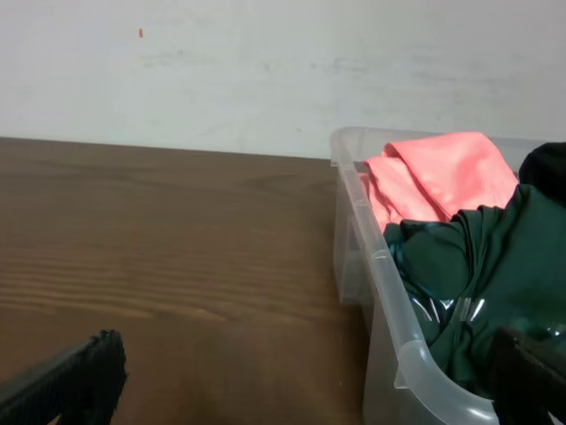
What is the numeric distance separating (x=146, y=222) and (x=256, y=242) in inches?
5.04

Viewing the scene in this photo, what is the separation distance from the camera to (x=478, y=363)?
183mm

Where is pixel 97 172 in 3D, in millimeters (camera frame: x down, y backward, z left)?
(-54, -530, 252)

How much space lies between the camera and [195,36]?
1.767 feet

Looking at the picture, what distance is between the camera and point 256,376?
0.913ft

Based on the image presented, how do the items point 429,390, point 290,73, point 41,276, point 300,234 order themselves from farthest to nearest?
point 290,73
point 300,234
point 41,276
point 429,390

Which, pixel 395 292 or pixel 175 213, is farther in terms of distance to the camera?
pixel 175 213

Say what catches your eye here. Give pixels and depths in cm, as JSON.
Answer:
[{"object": "white wall", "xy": [155, 71], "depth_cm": 56.4}]

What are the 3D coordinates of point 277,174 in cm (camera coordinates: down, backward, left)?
(-5.6, -56.5, 0.7)

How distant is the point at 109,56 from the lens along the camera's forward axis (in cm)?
55.5

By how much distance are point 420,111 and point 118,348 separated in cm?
58.2

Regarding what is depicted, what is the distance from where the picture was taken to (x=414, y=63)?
548 millimetres

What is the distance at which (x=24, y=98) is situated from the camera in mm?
586

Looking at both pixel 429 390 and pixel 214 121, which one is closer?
pixel 429 390

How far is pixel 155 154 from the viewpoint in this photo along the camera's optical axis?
0.597m

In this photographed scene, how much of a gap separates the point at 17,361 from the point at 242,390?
0.531ft

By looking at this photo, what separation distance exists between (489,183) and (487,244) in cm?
8.6

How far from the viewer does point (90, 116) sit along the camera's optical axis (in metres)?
0.598
